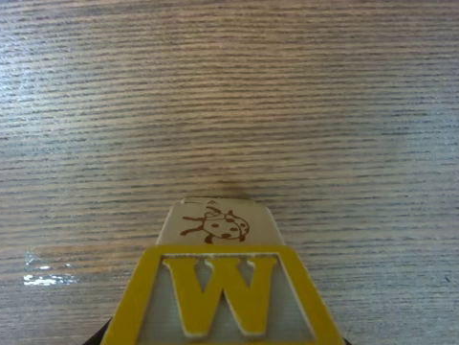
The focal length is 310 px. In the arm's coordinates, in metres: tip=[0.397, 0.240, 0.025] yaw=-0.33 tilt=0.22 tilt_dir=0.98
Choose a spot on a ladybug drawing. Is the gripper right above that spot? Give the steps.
Ladybug drawing: at (224, 225)
Where the gripper would land: (215, 237)
Error right in the picture ≈ 0.001 m
Error up in the picture ≈ 0.017 m
Picture right, in the arm's axes = (cos(yaw), sin(yaw)) = (cos(-0.33), sin(-0.33)) = (0.946, -0.324)
Picture up, in the arm's axes = (-sin(yaw), cos(yaw)) = (0.324, 0.946)
Move = error right * picture right + error up * picture up = 0.001 * (0.946, -0.324) + 0.017 * (0.324, 0.946) = (0.006, 0.016) m
Target = tip + move = (0.397, 0.240) + (0.006, 0.016) = (0.403, 0.256) m
Distance to move = sqrt(0.006^2 + 0.016^2) = 0.017 m
Lined up (within 0.02 m)? 0.017 < 0.02, so yes
